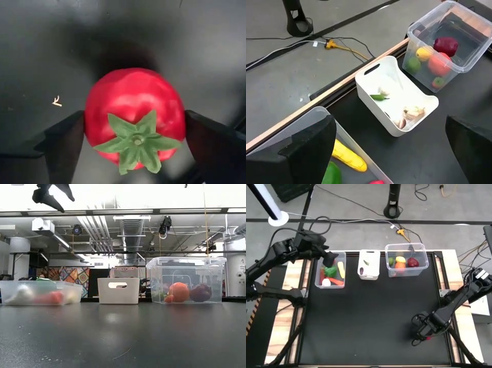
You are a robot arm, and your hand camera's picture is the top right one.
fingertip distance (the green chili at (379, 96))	37 centimeters
